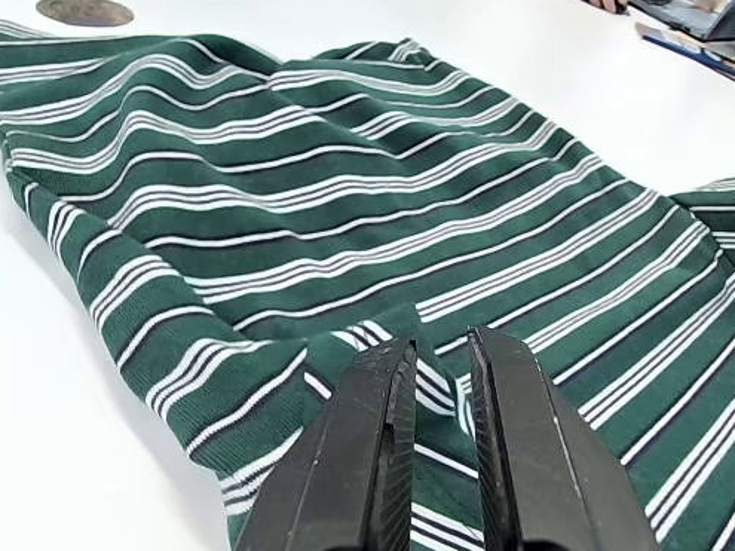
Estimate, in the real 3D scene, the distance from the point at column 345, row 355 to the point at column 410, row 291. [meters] 0.076 meters
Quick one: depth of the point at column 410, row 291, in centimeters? 19.9 centimeters
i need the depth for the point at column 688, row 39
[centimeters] 71.7 centimeters
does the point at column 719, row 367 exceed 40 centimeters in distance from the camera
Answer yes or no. no
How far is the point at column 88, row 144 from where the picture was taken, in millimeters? 221 millimeters
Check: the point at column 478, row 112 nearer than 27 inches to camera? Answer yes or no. yes
